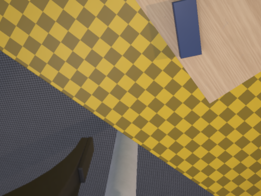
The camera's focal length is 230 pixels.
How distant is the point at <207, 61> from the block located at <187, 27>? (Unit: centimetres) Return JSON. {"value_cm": 5.7}
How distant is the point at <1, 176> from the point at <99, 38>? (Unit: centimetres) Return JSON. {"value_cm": 145.1}
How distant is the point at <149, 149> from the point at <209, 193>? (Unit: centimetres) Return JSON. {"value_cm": 123.2}
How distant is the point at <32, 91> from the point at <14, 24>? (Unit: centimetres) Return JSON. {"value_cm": 93.8}
